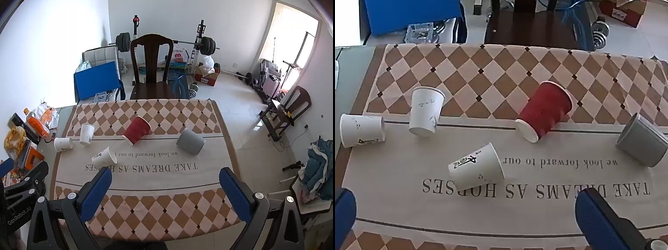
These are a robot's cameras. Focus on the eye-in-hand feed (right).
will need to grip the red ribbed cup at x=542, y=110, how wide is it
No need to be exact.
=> 3 inches
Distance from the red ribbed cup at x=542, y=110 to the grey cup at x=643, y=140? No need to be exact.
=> 9 inches
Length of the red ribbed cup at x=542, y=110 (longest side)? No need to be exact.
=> 5 inches
